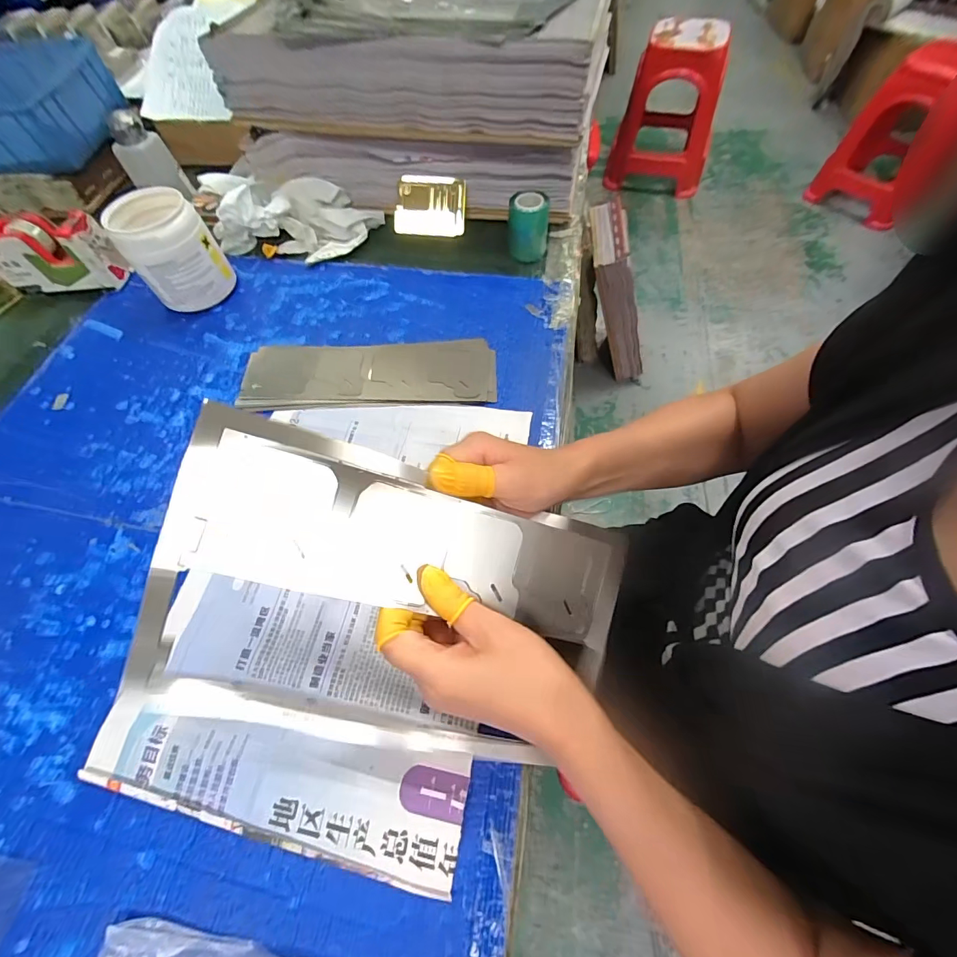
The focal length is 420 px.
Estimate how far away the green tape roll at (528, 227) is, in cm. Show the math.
Endpoints: (530, 191), (526, 264)
True span: about 9.3 cm
Span in the image = sqrt((530 - 526)^2 + (264 - 191)^2) = 73 px
Depth = focal length * true span / span in the image = 420 * 9.3 / 73 = 53.5 cm
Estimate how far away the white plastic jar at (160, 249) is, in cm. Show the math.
Endpoints: (131, 191), (210, 309)
True span: about 17.1 cm
Span in the image = sqrt((210 - 131)^2 + (309 - 191)^2) = 142 px
Depth = focal length * true span / span in the image = 420 * 17.1 / 142 = 50.6 cm
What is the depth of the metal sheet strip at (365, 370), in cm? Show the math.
Endpoints: (241, 380), (496, 372)
True span: about 28.4 cm
Span in the image = sqrt((496 - 241)^2 + (380 - 372)^2) = 255 px
Depth = focal length * true span / span in the image = 420 * 28.4 / 255 = 46.8 cm
